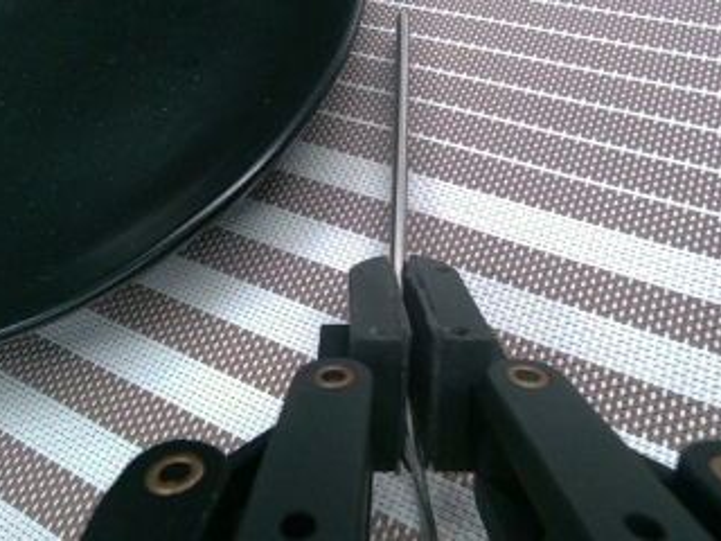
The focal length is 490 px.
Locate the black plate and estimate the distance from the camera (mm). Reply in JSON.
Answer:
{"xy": [68, 136], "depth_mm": 144}

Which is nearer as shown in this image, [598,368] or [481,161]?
[598,368]

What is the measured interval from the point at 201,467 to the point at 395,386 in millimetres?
32

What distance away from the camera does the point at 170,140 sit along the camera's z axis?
0.449ft

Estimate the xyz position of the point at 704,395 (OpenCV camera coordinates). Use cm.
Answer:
(7.0, 2.5, 10.0)

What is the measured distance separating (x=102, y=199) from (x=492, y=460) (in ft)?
0.381

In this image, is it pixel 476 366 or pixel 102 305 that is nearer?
pixel 476 366

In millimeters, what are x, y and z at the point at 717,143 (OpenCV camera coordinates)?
(91, -32, 125)

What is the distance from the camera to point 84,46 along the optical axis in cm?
16.2

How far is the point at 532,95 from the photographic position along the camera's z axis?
139 mm

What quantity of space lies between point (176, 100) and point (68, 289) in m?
0.069

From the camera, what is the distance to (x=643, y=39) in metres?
0.143

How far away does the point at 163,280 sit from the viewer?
0.420ft

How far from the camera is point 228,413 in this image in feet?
0.363

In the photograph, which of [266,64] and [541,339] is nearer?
[541,339]

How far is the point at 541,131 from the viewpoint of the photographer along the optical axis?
0.436 feet

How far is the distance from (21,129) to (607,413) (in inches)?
7.00

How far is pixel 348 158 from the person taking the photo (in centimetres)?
13.7

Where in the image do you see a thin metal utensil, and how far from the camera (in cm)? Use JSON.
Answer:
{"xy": [399, 145], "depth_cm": 13.3}
